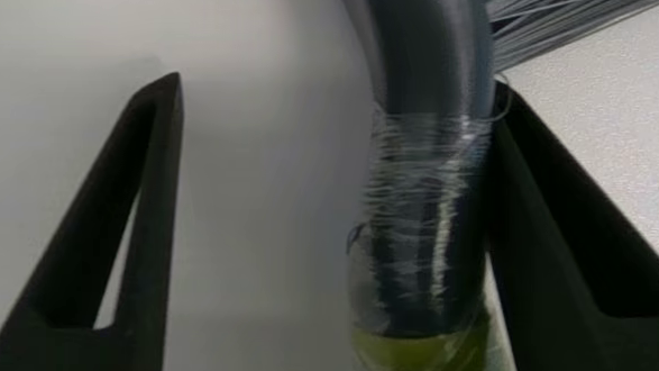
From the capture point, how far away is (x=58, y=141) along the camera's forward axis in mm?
135

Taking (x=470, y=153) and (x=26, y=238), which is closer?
(x=470, y=153)

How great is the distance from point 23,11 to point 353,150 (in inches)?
2.73

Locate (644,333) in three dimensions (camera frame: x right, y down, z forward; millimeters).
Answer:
(35, 16, 85)

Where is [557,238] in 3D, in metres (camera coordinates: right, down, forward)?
(0.029, 0.007, 0.097)

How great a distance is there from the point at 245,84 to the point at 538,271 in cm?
6.5

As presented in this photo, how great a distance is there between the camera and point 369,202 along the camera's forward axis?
0.12 m

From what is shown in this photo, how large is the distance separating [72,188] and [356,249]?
0.06 metres

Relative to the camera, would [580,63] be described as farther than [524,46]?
Yes

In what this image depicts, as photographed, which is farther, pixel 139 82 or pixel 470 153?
pixel 139 82

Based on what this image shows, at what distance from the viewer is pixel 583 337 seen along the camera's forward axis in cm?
8.7

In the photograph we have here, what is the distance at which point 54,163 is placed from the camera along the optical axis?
13.5 cm

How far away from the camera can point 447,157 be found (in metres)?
0.11

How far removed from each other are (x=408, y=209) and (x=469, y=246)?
0.036 feet

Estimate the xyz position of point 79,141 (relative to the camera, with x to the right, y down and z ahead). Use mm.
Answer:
(-48, -9, 135)

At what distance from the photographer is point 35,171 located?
13.5 centimetres

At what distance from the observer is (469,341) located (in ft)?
0.37

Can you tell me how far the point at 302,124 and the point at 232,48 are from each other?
20 mm

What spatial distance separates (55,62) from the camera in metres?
0.14

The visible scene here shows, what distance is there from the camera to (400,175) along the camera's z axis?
4.43 inches
